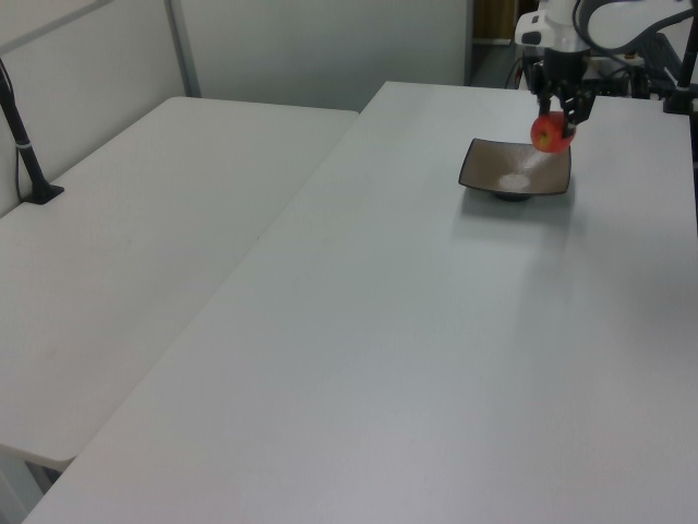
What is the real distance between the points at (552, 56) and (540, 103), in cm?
13.6
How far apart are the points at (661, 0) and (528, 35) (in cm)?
24.2
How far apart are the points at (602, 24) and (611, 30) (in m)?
0.014
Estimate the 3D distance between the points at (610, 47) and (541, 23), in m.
0.168
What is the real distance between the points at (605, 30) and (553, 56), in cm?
17.8
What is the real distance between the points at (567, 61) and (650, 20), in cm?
20.2
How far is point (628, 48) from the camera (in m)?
0.953
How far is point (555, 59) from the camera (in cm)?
111.1
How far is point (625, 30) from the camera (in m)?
0.924
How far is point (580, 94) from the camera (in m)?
1.138
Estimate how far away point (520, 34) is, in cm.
109.9
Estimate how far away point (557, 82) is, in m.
1.168
